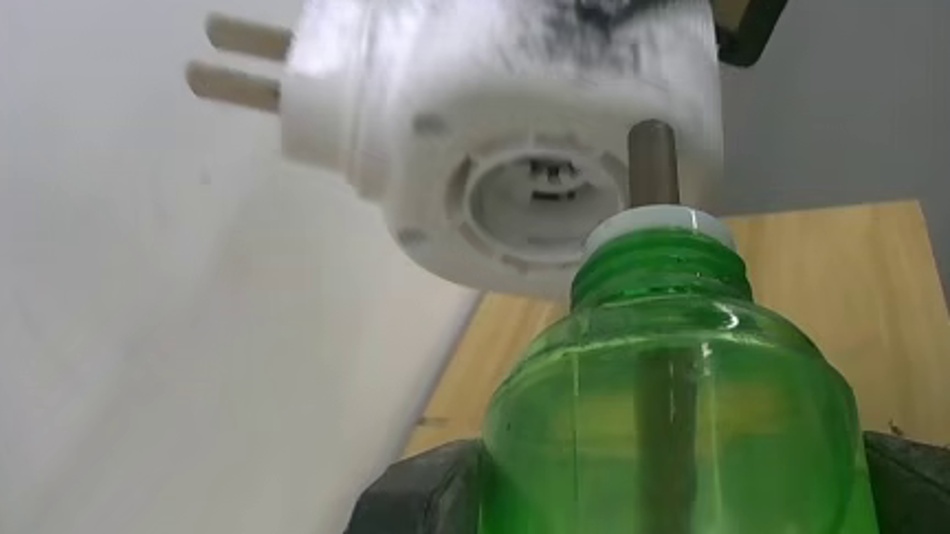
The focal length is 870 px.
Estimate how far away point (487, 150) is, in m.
0.127
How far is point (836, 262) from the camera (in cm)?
52.5
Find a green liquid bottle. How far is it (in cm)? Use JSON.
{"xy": [678, 517], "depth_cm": 8.1}
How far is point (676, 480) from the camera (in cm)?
8.3
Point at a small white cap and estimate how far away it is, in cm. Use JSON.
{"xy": [649, 218], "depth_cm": 10.4}
